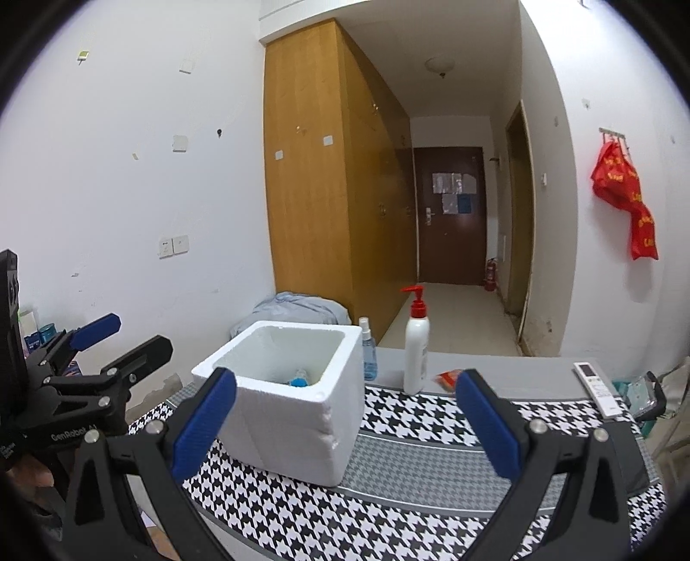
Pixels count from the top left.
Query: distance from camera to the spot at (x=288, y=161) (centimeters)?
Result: 151.8 cm
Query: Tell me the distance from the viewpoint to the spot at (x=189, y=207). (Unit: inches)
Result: 44.2 in
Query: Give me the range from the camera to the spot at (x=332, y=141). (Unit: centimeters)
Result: 137.5 cm
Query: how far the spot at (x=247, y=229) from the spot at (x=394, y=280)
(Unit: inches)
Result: 61.7 in
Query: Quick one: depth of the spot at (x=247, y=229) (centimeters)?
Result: 153.4 cm
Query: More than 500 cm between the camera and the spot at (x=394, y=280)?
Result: no
